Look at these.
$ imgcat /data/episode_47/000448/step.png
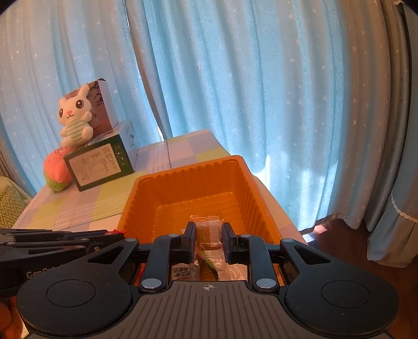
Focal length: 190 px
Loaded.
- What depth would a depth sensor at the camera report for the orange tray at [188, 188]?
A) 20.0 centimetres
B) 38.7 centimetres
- B
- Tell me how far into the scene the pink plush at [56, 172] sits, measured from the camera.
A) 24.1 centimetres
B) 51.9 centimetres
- B
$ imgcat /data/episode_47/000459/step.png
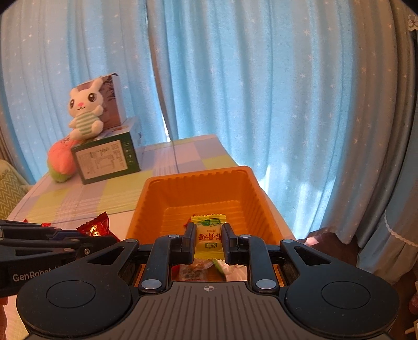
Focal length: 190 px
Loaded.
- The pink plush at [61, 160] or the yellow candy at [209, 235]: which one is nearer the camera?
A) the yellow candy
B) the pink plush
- A
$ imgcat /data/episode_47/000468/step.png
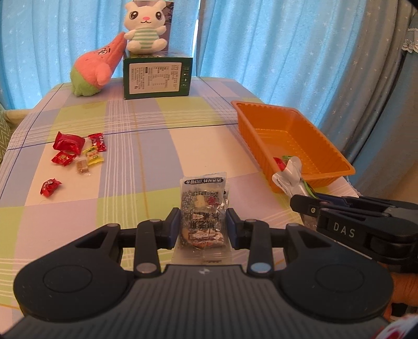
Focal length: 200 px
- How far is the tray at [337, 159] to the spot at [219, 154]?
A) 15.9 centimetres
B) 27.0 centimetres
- B
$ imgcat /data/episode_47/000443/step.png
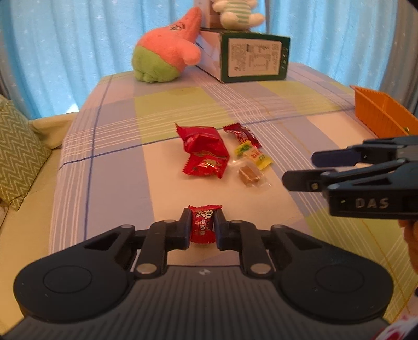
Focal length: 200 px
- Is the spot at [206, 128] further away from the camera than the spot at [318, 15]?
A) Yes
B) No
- B
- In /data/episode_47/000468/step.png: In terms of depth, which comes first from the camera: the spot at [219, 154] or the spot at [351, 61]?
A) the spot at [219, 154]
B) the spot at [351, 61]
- A
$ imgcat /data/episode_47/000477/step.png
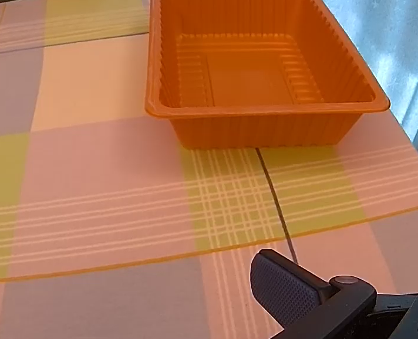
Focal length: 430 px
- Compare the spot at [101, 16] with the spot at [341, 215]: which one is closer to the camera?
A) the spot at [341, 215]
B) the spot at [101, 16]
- A
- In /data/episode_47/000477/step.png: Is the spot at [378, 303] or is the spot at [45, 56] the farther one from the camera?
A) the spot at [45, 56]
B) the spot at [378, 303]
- A
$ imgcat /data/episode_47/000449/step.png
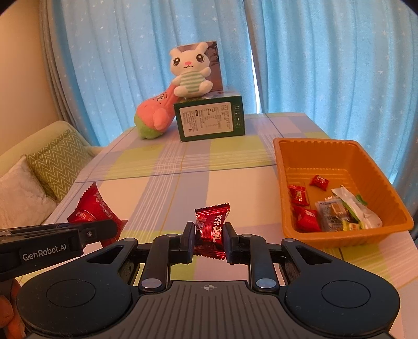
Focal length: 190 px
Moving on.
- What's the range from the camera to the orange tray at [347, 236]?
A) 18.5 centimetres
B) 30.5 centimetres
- A
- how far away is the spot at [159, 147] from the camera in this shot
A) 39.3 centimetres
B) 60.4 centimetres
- B
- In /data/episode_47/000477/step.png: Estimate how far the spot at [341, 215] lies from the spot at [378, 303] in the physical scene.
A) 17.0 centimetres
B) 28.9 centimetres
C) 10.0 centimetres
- B
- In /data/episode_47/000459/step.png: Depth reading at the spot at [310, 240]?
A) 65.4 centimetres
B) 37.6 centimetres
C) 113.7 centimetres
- C
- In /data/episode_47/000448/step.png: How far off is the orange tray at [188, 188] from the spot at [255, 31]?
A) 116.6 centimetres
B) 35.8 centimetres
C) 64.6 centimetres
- C
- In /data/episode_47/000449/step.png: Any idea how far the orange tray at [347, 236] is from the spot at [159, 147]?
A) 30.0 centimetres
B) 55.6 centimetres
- B
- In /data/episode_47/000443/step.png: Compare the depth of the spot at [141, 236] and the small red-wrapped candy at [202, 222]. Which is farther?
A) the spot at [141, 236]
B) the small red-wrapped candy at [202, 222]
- B
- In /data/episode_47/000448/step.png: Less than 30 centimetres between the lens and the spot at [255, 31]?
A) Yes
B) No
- B
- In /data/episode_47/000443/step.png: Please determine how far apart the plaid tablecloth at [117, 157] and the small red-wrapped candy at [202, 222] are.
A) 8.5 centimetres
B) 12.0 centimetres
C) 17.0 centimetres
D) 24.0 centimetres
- C
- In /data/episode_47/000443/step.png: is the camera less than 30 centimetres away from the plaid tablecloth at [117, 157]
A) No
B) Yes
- B
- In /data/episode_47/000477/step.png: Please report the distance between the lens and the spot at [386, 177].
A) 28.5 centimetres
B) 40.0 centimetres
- B
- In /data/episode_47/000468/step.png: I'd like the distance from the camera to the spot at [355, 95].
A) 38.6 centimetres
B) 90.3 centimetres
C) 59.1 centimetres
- B
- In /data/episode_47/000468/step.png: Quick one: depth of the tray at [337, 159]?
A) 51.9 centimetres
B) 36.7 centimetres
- B
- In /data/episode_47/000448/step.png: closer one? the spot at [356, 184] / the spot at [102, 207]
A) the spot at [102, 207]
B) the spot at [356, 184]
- A
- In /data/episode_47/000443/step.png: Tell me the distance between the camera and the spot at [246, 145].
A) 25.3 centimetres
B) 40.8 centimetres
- A
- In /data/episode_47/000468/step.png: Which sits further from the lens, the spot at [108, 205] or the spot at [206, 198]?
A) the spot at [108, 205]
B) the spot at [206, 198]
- A
